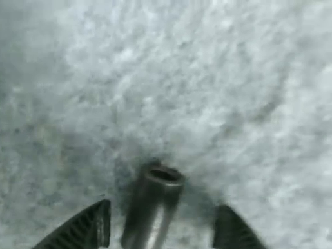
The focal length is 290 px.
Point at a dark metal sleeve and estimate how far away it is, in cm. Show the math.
Pixel: (153, 206)
Edges: (129, 205), (172, 219)
Size in the image = √((172 − 129)² + (219 − 205)²) = 45 px
Actual size ≈ 1.8 cm
Distance = focal length × actual size ÷ size in the image = 290 × 1.8 ÷ 45 = 11.6 cm
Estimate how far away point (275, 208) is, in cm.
11.7
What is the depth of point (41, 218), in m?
0.131
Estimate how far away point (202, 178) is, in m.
0.117
